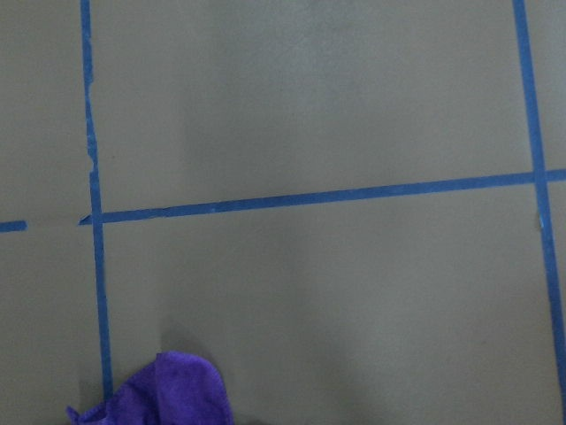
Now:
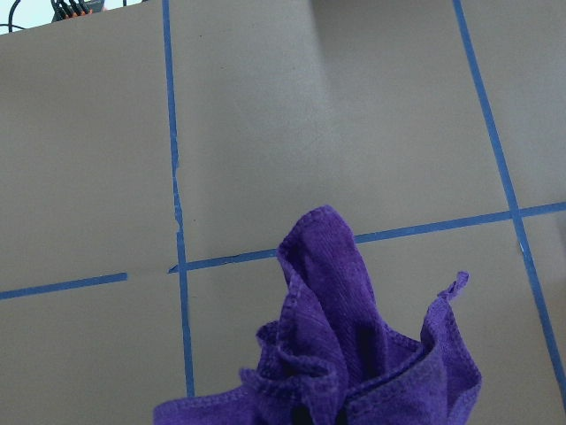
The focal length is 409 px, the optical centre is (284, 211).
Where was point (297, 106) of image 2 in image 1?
[260, 3]
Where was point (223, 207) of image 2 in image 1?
[152, 142]
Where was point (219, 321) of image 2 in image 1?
[143, 291]
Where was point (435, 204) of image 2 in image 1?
[435, 156]
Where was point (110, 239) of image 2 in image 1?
[2, 176]
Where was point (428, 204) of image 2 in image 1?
[426, 155]
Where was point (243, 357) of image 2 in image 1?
[171, 337]
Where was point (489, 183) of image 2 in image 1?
[511, 133]
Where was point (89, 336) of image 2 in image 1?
out of view
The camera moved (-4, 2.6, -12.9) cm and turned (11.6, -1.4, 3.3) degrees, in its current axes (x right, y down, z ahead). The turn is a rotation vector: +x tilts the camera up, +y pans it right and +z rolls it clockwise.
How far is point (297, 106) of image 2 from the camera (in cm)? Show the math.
In image 1: (260, 3)
Lens distortion: small
Without the rotation = (260, 3) rotated by (-11.6, 1.4, -3.3) degrees = (263, 100)
Disparity in x = 263 − 297 = -34 px
Pixels from centre = 263 − 284 = -21 px
Depth = (focal length × move right − pixels from centre × move ahead) ÷ disparity = (409 × (-4) − (-21) × (-12.9)) ÷ (-34) = (-1636 − 270.9) ÷ (-34) = -1906.9 ÷ (-34) = 56.1 cm
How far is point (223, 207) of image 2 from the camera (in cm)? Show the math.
In image 1: (152, 142)
Lens distortion: small
Without the rotation = (152, 142) rotated by (-11.6, 1.4, -3.3) degrees = (163, 233)
Disparity in x = 163 − 223 = -60 px
Pixels from centre = 163 − 284 = -121 px
Depth = (focal length × move right − pixels from centre × move ahead) ÷ disparity = (409 × (-4) − (-121) × (-12.9)) ÷ (-60) = (-1636 − 1560.9) ÷ (-60) = -3196.9 ÷ (-60) = 53.3 cm
